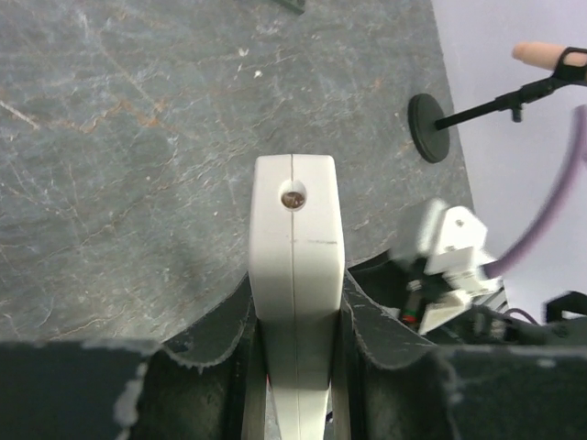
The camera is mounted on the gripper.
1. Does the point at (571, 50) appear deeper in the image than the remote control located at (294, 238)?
yes
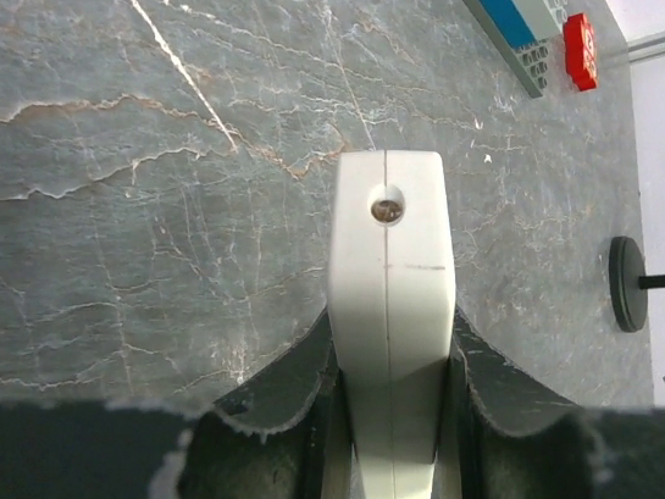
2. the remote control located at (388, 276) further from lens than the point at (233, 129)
no
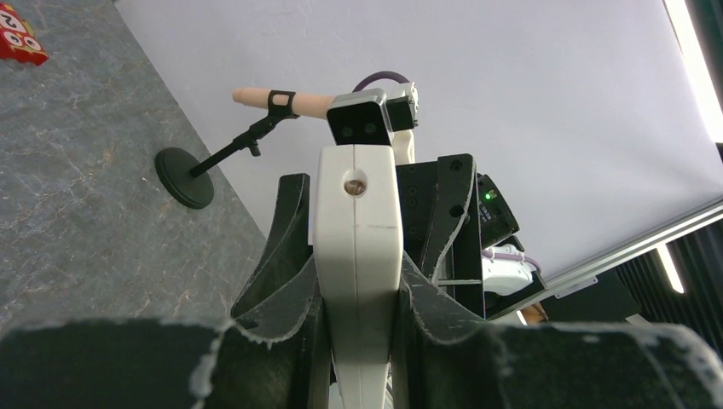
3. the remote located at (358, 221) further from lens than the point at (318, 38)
no
